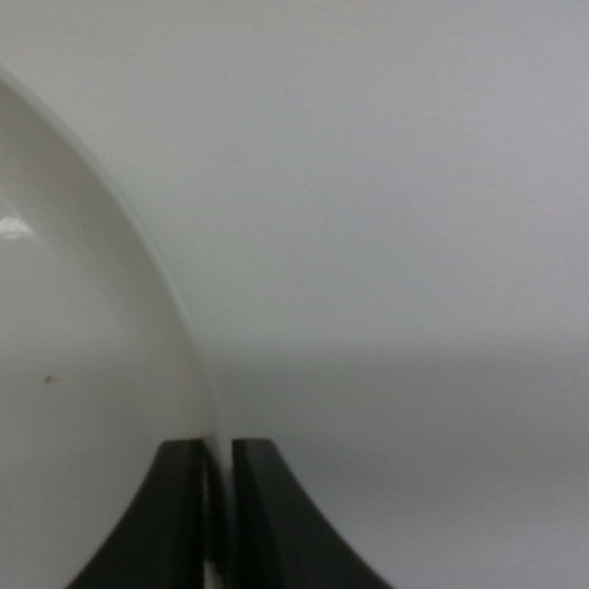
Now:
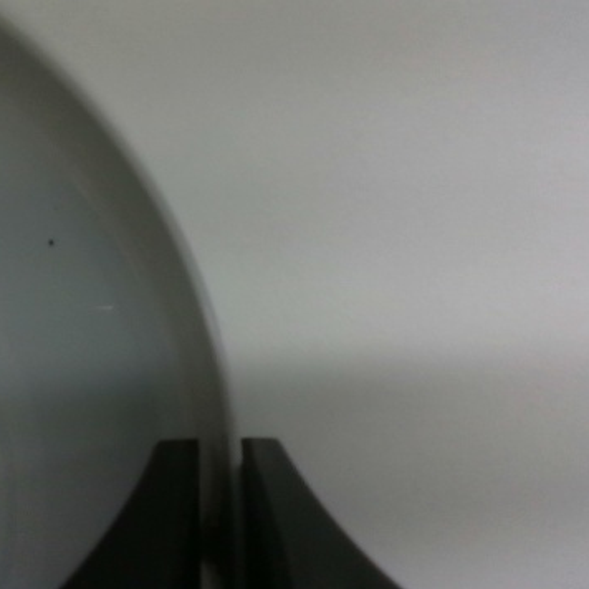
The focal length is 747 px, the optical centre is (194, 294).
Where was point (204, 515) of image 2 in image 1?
on the gripper
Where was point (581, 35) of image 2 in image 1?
out of view
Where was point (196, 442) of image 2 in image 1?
on the gripper
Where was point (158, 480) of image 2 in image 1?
on the gripper
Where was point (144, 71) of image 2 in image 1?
out of view
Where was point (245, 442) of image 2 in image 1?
on the gripper
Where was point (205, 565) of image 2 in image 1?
on the gripper
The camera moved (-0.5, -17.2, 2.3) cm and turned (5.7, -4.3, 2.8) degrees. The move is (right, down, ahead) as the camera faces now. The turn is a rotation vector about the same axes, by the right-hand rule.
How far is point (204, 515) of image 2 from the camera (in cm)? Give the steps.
Same point in image 1: it moves with the camera, so can't triangulate
Depth by eye ~ 8.9 cm
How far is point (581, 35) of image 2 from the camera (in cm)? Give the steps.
Same point in image 1: out of view, so can't triangulate
Depth by eye ~ 13.3 cm
